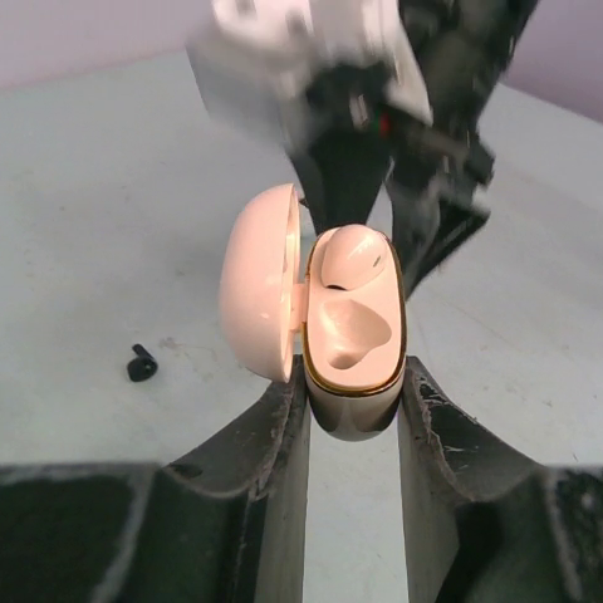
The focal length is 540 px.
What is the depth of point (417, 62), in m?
0.216
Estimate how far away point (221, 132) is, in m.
0.572
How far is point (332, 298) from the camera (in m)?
0.123
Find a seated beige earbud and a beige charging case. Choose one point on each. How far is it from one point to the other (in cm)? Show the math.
Seated beige earbud: pixel (356, 250), depth ~ 12.6 cm
Beige charging case: pixel (341, 308), depth ~ 12.2 cm
Difference across the image ~ 1.4 cm
Depth difference = 12.6 - 12.2 = 0.4 cm
Straight-line distance = sqrt(difference across the image**2 + depth difference**2) = sqrt(1.4**2 + 0.4**2) = 1.5 cm
